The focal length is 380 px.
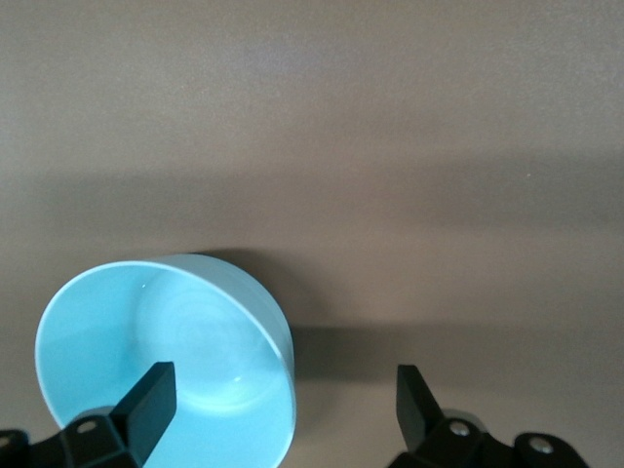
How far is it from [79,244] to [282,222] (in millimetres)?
113

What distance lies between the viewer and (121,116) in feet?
0.584

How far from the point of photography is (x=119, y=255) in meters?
0.199

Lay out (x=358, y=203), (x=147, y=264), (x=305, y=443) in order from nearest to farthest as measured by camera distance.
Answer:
(x=147, y=264)
(x=358, y=203)
(x=305, y=443)

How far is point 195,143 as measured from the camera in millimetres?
176

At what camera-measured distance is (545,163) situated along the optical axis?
155mm

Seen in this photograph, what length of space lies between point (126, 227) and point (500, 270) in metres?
0.183

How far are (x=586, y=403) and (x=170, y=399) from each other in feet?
0.623

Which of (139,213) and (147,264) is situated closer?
(147,264)

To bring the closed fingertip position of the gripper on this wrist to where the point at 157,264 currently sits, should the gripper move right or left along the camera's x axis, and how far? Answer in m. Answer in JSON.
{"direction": "left", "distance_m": 0.051}

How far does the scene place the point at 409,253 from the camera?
0.570ft

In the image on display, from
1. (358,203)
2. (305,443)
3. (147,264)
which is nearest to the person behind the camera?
(147,264)

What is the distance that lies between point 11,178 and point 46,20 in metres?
0.081

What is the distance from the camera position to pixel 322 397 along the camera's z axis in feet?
0.660

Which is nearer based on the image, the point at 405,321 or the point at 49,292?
the point at 405,321

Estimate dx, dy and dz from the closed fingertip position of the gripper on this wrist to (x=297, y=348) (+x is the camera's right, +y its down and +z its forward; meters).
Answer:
(0.002, -0.001, 0.032)

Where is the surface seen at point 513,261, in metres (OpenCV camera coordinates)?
(0.089, 0.012, 0.167)

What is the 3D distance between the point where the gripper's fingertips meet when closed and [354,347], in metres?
0.041

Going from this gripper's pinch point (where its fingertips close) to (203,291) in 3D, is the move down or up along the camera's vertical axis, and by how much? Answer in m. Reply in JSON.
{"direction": "up", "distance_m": 0.031}

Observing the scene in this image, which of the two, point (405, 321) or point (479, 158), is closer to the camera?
point (479, 158)

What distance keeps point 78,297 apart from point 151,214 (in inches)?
1.98

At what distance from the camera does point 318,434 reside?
208 mm

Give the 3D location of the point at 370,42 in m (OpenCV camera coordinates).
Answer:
(0.023, -0.079, 0.154)

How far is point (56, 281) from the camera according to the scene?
0.686 ft

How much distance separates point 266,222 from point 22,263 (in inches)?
5.72

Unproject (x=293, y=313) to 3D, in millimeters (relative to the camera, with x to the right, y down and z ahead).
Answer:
(-10, 39, 191)

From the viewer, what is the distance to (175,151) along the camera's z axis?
0.178 m
